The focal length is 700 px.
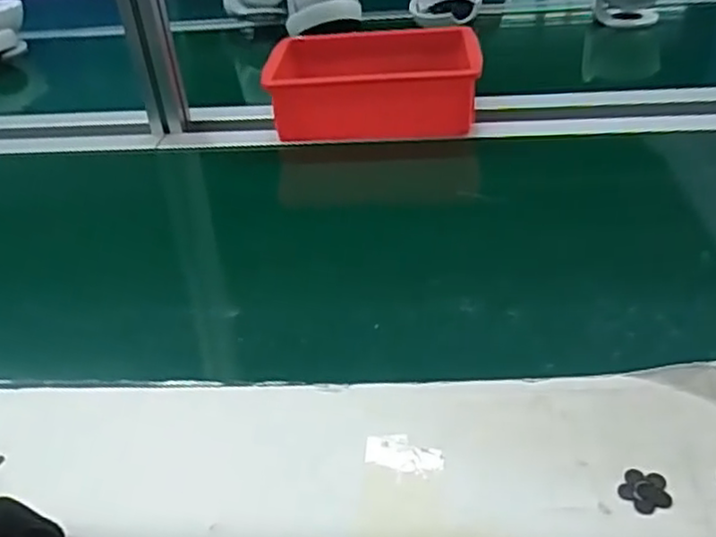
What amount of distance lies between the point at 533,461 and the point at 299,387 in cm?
15.1

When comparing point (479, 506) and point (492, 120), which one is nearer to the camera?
point (479, 506)

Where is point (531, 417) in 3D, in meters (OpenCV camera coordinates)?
(0.105, 0.090, 0.425)

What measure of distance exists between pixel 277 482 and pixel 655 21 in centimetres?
100.6

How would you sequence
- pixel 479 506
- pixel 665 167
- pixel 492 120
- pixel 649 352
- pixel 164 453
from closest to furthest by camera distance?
pixel 479 506 < pixel 164 453 < pixel 649 352 < pixel 665 167 < pixel 492 120

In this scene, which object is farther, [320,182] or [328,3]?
[328,3]

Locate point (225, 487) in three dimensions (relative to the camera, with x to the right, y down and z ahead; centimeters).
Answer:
(-7.5, 12.4, 39.8)

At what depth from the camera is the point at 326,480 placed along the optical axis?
0.40 metres

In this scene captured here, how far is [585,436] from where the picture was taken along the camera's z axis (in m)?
0.41

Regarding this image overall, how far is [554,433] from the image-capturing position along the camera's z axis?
1.357 ft

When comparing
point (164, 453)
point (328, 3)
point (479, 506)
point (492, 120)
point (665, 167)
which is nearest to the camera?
point (479, 506)

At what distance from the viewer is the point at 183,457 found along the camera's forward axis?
1.367ft

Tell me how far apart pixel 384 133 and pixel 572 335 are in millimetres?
381

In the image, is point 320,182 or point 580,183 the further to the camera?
point 320,182

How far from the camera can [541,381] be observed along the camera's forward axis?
45.1cm

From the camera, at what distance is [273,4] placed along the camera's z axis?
44.84 inches

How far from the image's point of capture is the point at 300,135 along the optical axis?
79.2cm

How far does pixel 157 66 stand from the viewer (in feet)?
2.64

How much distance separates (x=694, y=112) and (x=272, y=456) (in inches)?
25.93

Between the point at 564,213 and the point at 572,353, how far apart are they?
0.27 metres

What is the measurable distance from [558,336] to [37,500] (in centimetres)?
34.5

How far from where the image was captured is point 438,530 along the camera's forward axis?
368 mm

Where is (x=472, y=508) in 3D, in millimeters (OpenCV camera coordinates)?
(61, 129, 378)
